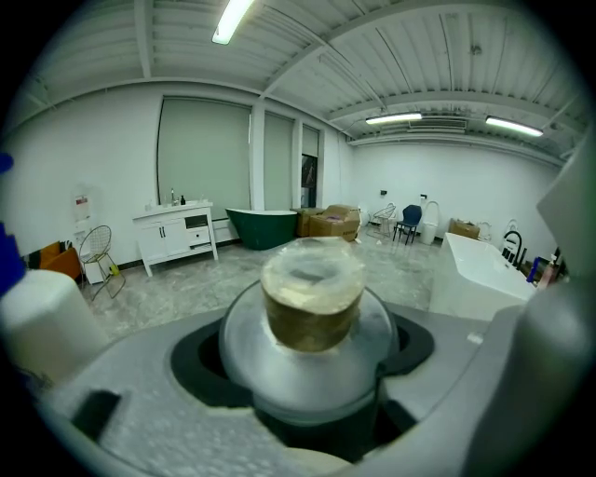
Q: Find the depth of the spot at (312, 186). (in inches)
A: 145.6
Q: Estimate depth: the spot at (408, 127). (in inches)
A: 92.6
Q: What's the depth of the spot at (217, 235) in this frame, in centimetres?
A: 213.9
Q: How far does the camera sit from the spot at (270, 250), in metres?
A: 2.206
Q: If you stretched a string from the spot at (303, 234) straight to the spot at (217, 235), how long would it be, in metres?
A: 1.529
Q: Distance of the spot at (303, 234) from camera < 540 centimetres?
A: yes
